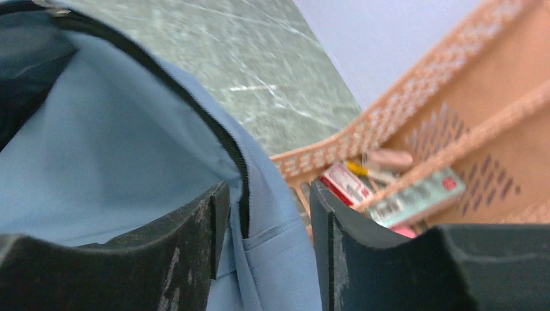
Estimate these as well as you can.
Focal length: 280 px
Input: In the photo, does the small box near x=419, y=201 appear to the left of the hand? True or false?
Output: False.
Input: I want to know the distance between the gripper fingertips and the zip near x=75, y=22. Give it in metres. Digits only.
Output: 0.163
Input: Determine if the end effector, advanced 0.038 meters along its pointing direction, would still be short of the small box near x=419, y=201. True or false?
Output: True.
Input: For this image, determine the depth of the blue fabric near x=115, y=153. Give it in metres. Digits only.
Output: 0.222
